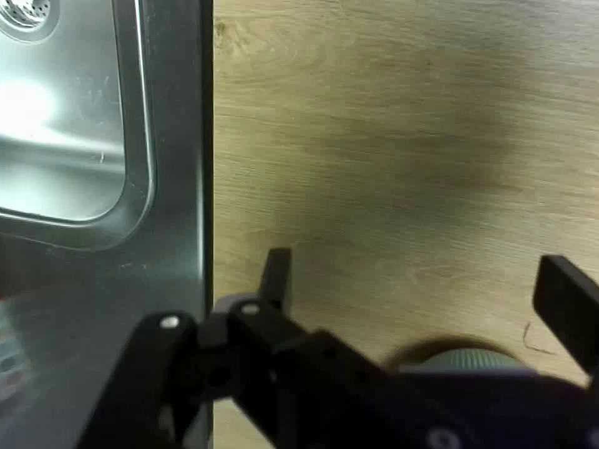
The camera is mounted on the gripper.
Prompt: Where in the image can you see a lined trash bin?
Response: Not in frame

Prompt: Does the photo show a metal sink? Yes or no?
Response: Yes

